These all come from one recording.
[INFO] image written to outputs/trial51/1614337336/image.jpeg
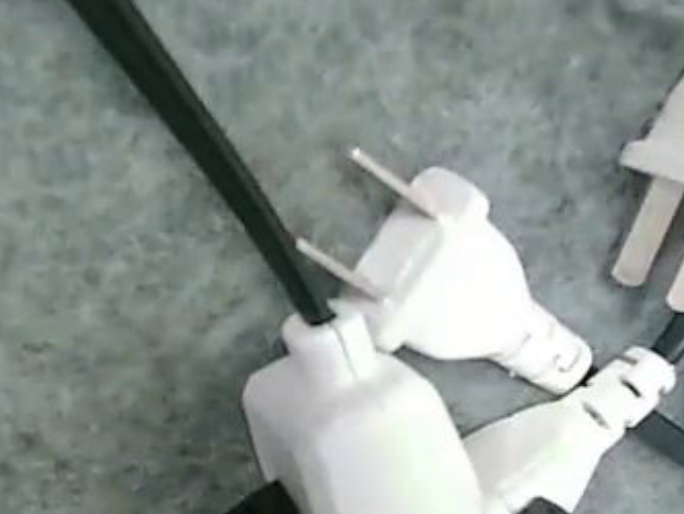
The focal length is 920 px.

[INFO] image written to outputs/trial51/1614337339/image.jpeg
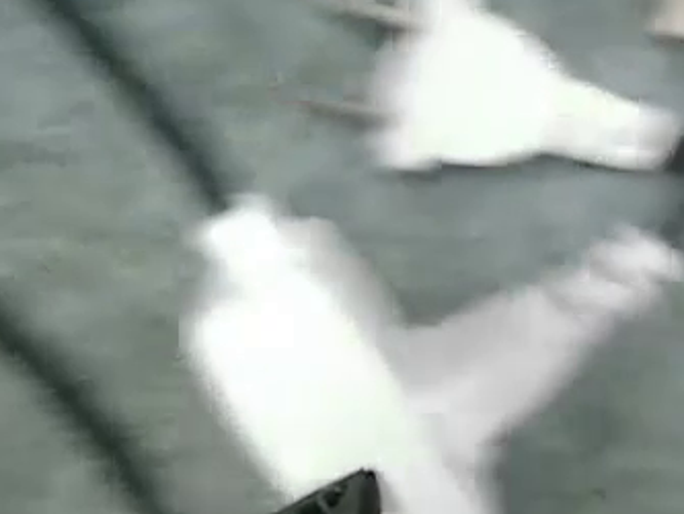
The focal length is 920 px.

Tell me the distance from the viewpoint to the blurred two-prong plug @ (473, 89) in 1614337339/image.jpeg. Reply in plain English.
The photo places the blurred two-prong plug @ (473, 89) in 1614337339/image.jpeg at a depth of 12.5 cm.
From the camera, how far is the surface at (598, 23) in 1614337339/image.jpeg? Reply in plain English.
The range from the camera to the surface at (598, 23) in 1614337339/image.jpeg is 12.9 cm.
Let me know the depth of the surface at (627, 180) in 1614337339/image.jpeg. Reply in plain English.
From where the picture was taken, the surface at (627, 180) in 1614337339/image.jpeg is about 13.6 cm away.
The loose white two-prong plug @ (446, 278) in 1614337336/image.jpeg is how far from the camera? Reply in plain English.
From where the picture was taken, the loose white two-prong plug @ (446, 278) in 1614337336/image.jpeg is about 13.4 cm away.
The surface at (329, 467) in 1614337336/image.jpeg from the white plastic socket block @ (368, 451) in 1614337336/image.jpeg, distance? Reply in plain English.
The white plastic socket block @ (368, 451) in 1614337336/image.jpeg lies at a distance from the surface at (329, 467) in 1614337336/image.jpeg of about 0.6 cm.
